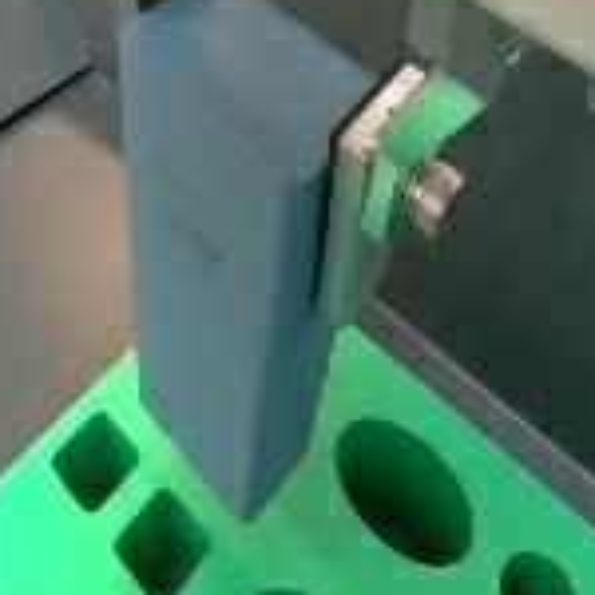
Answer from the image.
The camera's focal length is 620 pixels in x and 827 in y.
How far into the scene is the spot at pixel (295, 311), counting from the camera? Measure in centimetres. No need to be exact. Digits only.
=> 13
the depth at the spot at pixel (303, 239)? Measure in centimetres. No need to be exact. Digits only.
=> 12
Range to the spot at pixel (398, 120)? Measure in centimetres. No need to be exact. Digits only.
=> 11
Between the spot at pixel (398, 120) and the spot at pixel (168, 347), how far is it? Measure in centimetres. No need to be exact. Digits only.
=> 8
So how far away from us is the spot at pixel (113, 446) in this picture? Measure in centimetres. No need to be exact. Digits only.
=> 25
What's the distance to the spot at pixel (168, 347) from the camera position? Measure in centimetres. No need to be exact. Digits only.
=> 16
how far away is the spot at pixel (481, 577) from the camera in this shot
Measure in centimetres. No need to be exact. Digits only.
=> 22
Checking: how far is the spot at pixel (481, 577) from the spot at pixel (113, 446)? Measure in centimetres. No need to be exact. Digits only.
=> 15
